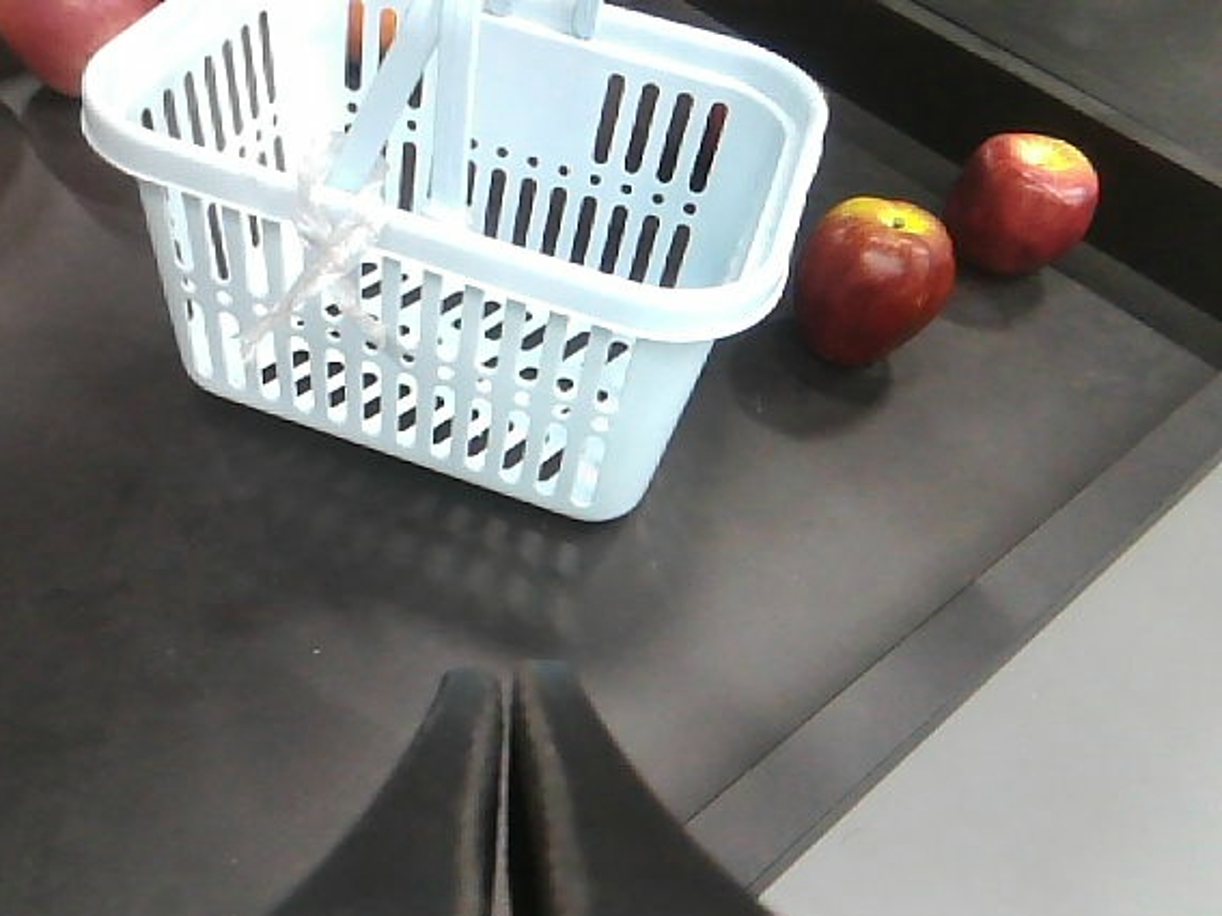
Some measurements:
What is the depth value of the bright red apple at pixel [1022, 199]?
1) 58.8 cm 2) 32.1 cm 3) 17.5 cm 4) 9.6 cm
1
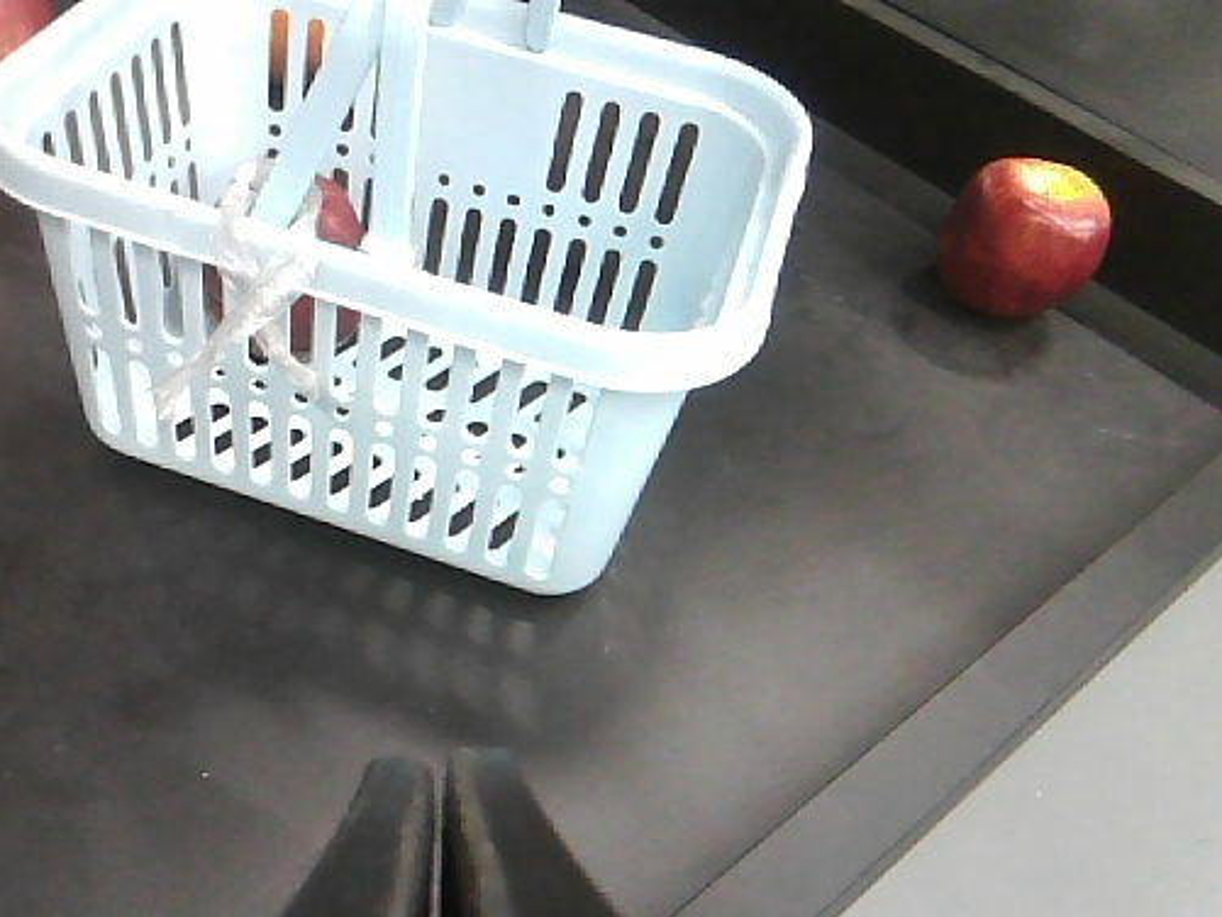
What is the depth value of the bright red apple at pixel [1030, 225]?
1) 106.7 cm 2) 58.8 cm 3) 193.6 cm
2
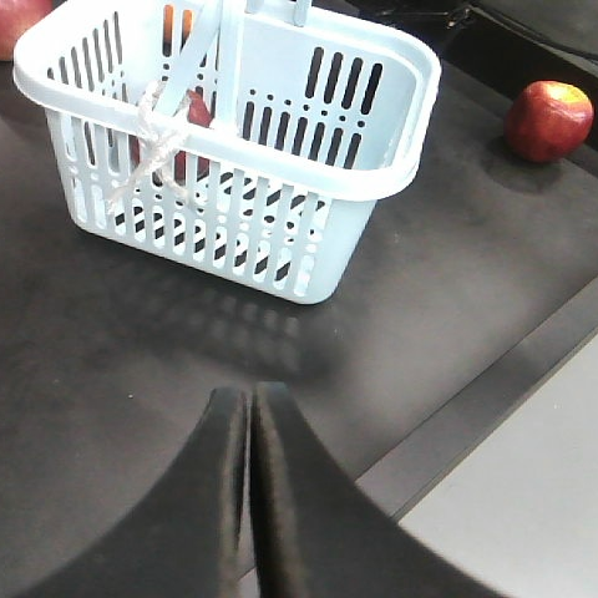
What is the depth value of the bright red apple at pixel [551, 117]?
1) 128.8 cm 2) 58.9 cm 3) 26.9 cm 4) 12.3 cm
2
